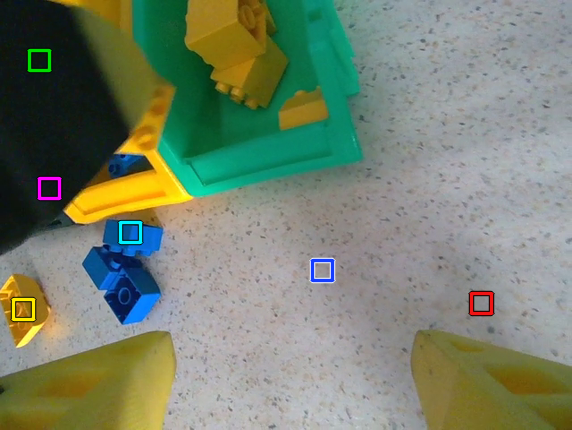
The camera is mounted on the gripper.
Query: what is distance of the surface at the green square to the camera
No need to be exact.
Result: The surface at the green square has a depth from the camera of 9 cm.
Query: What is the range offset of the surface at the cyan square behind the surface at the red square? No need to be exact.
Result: The depth of the surface at the cyan square exceeds that of the surface at the red square by 8 cm.
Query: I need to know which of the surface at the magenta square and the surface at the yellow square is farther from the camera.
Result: In this photo, of the surface at the magenta square and the surface at the yellow square, the more distant one is the surface at the yellow square.
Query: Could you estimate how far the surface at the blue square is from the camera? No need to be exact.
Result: The surface at the blue square appears at a camera distance of 23 cm.
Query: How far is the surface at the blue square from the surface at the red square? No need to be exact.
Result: The direct distance between the surface at the blue square and the surface at the red square works out to 9 cm.
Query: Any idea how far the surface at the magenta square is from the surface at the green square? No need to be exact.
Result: A straight line from the surface at the magenta square to the surface at the green square would be 3 cm long.
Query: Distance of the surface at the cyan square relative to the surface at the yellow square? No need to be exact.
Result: In the real scene, the surface at the yellow square and the surface at the cyan square are separated by 17 cm, point to point.
